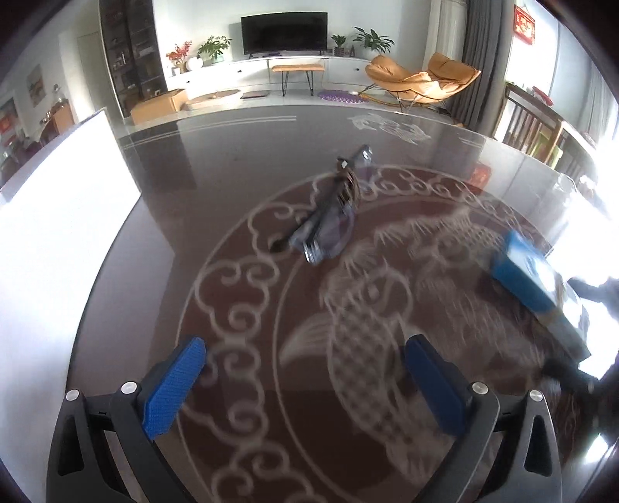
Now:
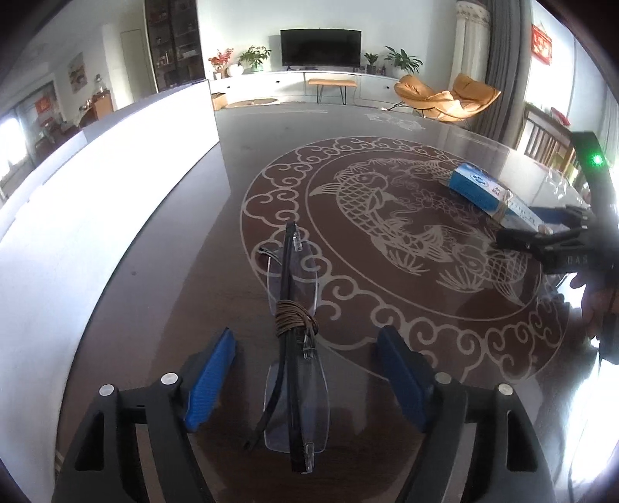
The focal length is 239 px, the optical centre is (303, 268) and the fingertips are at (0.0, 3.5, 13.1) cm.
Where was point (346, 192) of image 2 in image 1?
[345, 343]
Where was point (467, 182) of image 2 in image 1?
[518, 273]
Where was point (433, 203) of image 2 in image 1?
[476, 325]
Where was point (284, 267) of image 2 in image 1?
out of view
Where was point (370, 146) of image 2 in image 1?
[370, 192]
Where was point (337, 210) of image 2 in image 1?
[332, 398]
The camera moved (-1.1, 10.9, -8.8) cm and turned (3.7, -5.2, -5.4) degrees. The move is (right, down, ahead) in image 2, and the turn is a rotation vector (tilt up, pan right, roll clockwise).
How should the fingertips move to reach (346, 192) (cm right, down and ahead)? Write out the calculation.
Match in image 1: (345, 343)
Lens distortion: small
Corrected for the turn = (345, 343) rotated by (-3.7, 5.2, 5.4) degrees = (361, 367)
Shift in y = 367 - 192 = 175 px
Pixels from centre = 367 - 268 = 99 px
Depth = (focal length * move down - pixels from centre * move ahead) / shift = (239 * 10.9 - 99 * (-8.8)) / 175 = (2605.1 - (-871.2)) / 175 = 3476.3 / 175 = 19.9 cm
Right of the camera ~ 3.7 cm
Down from the camera ~ -6.7 cm
Offset = (right, down, depth) - fingertips = (3.7, -6.7, 19.9) - (0.0, 3.5, 13.1) = (3.7, -10.2, 6.8) cm
Between the fingers? no
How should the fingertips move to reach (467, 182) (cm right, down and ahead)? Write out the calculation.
Match in image 1: (518, 273)
Lens distortion: too large to triangulate
Depth ~ 18.2 cm
Right of the camera ~ 16.1 cm
Down from the camera ~ -8.5 cm
Offset = (right, down, depth) - fingertips = (16.1, -8.5, 18.2) - (0.0, 3.5, 13.1) = (16.1, -12.0, 5.1) cm
Between the fingers? no
